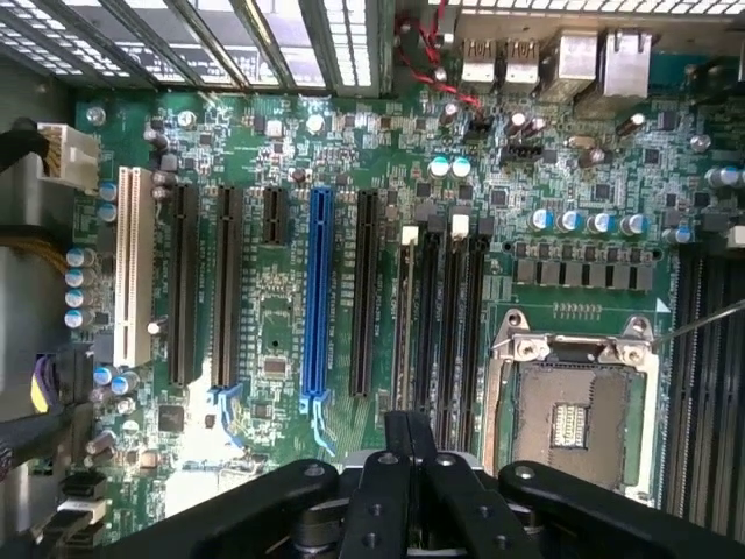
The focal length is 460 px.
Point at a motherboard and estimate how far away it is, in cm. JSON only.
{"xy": [314, 267], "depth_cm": 19.9}
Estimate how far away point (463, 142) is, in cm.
20.3
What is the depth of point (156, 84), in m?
0.199
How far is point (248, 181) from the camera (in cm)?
20.6
